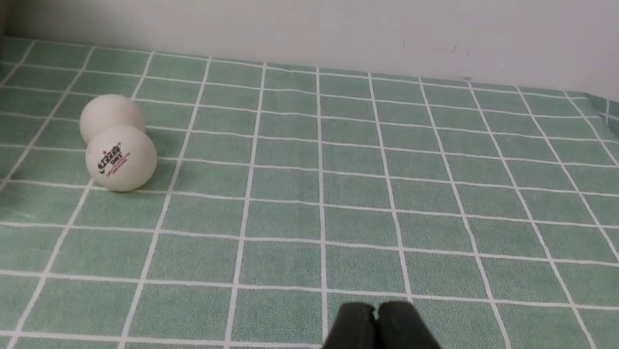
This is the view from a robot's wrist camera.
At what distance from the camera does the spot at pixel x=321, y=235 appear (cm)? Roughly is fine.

I'd estimate 38 cm.

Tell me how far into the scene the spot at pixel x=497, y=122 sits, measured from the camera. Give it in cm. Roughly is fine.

Approximately 52 cm.

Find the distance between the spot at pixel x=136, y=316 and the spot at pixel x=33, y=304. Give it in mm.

Straight line: 49 mm.

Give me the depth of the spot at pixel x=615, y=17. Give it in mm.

The spot at pixel x=615, y=17 sits about 542 mm away.

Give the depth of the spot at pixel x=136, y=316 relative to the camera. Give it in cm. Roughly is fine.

It's roughly 31 cm from the lens.

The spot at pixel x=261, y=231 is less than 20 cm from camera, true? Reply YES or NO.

NO

